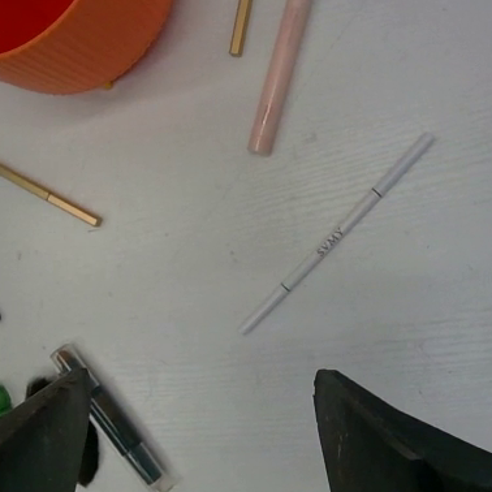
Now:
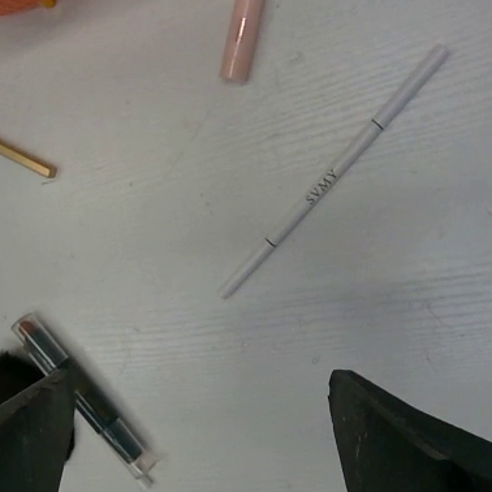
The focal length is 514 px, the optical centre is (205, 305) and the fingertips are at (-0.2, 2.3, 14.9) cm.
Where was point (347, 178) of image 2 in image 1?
[351, 236]
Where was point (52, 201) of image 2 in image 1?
[96, 246]
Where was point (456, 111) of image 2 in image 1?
[441, 184]
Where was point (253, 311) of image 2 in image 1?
[268, 347]
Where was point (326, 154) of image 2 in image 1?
[334, 215]
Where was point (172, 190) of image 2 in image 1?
[202, 240]
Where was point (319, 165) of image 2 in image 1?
[328, 224]
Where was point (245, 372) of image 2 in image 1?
[259, 402]
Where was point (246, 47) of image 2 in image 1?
[270, 127]
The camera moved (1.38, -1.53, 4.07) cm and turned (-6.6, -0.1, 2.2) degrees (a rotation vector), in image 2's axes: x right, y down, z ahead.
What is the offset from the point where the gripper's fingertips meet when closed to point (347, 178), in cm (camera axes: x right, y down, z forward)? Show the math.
Match in image 1: (351, 236)
Lens distortion: small
With the camera's turn undone = (351, 236) rotated by (6.6, 0.1, -2.2) degrees = (351, 169)
Disparity in y = 169 - 178 = -9 px, too small to triangulate
Depth by eye ≈ 24.4 cm
Right of the camera = (x - centre x) × depth / focal length = (347 - 205) × 24.4 / 514 = 6.7 cm
Down from the camera = (y - centre y) × depth / focal length = (178 - 305) × 24.4 / 514 = -6.0 cm
Offset = (right, down, depth) - fingertips = (6.7, -6.0, 24.4) - (-0.2, 2.3, 14.9) = (6.9, -8.3, 9.5) cm
Between the fingers? no
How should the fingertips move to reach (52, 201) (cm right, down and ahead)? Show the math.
Match in image 1: (96, 246)
Lens distortion: small
With the camera's turn undone = (96, 246) rotated by (6.6, 0.1, -2.2) degrees = (91, 189)
Disparity in x = 91 - 52 = 39 px
Pixels from centre = 91 - 205 = -114 px
Depth = (focal length × move right - pixels from centre × move ahead) / disparity = (514 × 1.38 - (-114) × 4.07) / 39 = (709.32 - (-463.98)) / 39 = 1173.3 / 39 = 30.1 cm
Right of the camera = (x - centre x) × depth / focal length = (52 - 205) × 30.1 / 514 = -9.0 cm
Down from the camera = (y - centre y) × depth / focal length = (201 - 305) × 30.1 / 514 = -6.1 cm
Offset = (right, down, depth) - fingertips = (-9.0, -6.1, 30.1) - (-0.2, 2.3, 14.9) = (-8.8, -8.4, 15.2) cm
Between the fingers? no
